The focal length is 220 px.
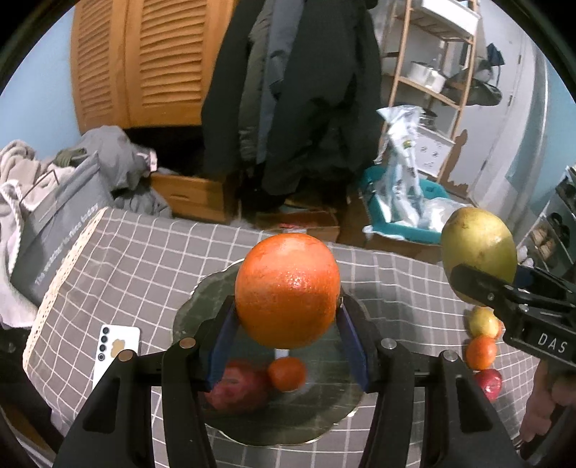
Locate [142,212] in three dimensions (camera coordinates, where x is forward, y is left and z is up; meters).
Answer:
(0.663, 0.515, 0.110)

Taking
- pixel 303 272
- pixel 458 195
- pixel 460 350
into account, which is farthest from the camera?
pixel 458 195

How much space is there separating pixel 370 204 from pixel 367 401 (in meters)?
0.477

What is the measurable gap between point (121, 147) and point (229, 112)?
379 millimetres

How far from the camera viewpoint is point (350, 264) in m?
0.354

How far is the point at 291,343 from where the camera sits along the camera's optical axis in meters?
0.095

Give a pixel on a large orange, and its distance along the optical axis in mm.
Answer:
(287, 290), 90 mm

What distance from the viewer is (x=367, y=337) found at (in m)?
0.075

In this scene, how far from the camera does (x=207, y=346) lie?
0.233ft

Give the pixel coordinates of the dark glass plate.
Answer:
[202,302]

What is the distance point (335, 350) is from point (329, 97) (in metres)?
0.482

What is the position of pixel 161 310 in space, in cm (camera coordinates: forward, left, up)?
(28.1, 18.6, -10.1)

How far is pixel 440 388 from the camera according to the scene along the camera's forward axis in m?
0.047

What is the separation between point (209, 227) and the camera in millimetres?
367

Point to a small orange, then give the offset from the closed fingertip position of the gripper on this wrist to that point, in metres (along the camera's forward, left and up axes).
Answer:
(287, 373), offset (0.082, -0.001, -0.109)

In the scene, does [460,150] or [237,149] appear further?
[460,150]

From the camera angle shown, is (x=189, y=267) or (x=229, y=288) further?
(x=189, y=267)

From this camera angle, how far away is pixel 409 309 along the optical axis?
0.308 m

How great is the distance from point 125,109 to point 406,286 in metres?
0.963

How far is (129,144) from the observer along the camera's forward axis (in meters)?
0.534
